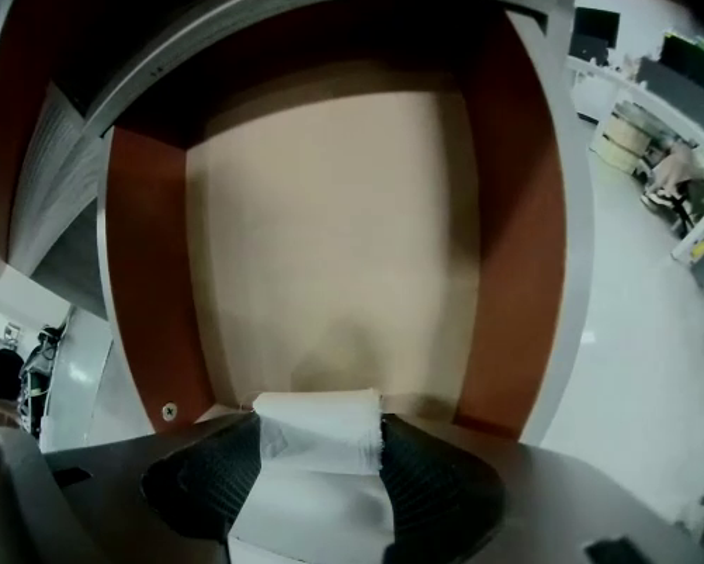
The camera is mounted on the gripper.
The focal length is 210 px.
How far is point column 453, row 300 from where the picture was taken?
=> 99 millimetres.
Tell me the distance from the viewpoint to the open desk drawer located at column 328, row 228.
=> 99 millimetres.
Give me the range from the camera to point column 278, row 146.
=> 96 millimetres.
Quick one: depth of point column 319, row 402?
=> 84 millimetres.
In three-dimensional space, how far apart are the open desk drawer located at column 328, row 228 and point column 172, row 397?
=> 127 millimetres.
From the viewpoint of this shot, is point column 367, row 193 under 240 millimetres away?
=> Yes.
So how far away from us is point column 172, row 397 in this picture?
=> 83 millimetres.
